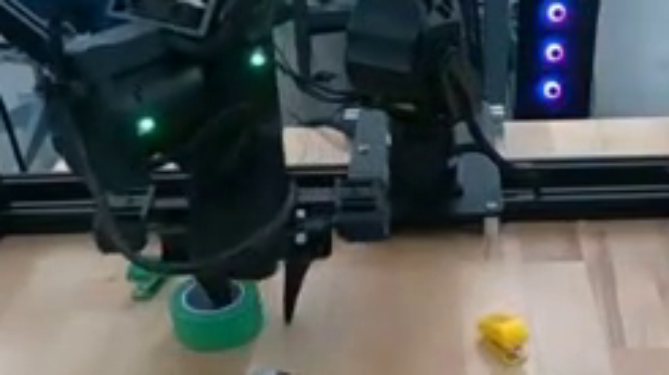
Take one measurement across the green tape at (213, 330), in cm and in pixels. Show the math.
Actual size ~ 5.8 cm
Edge pixels: (172, 316), (262, 316)
Apparent size = 262 - 172 = 90 px
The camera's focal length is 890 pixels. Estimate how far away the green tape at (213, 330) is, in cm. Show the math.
Depth = focal length * actual size / apparent size = 890 * 5.8 / 90 = 57.4 cm
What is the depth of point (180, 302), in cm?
58.6
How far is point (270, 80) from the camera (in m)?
0.497
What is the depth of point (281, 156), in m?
0.514
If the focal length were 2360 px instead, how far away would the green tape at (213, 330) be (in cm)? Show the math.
Depth = focal length * actual size / apparent size = 2360 * 5.8 / 90 = 152.1 cm
